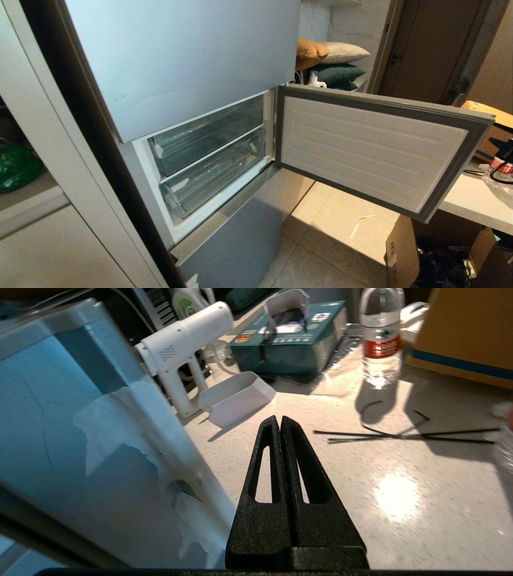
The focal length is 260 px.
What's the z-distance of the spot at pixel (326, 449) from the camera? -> 16.5 in.
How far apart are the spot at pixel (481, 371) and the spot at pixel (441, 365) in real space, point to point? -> 2.1 in.
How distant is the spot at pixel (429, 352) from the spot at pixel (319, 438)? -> 9.1 in.
